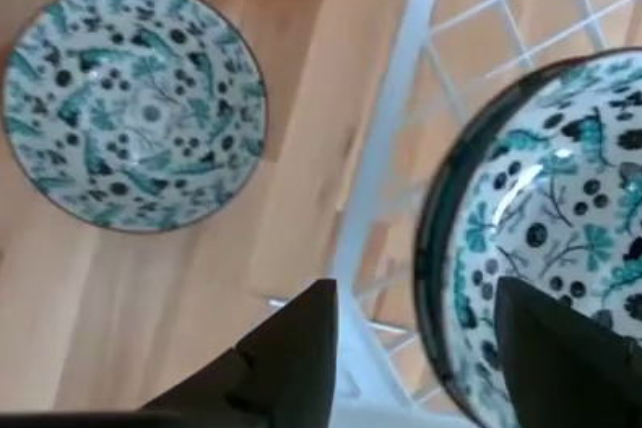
Suppose two grippers wait at opposite side edges of the image. Which one, right or left, has the shorter reach to the patterned bowl located at (137, 113)?
Answer: left
The patterned bowl located at (137, 113) would linger in the frame longest under a pan in which direction, right or left?
Answer: left
